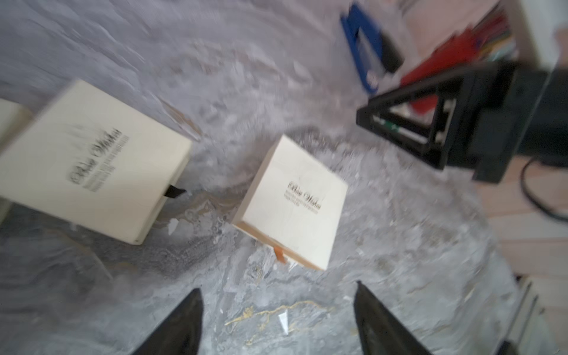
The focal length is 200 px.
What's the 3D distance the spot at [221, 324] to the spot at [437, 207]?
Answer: 39cm
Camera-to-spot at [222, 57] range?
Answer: 23cm
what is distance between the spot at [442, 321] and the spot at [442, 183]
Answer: 23cm
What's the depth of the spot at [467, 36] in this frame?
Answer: 31cm
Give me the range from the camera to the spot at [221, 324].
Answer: 16cm
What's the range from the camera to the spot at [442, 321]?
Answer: 29cm
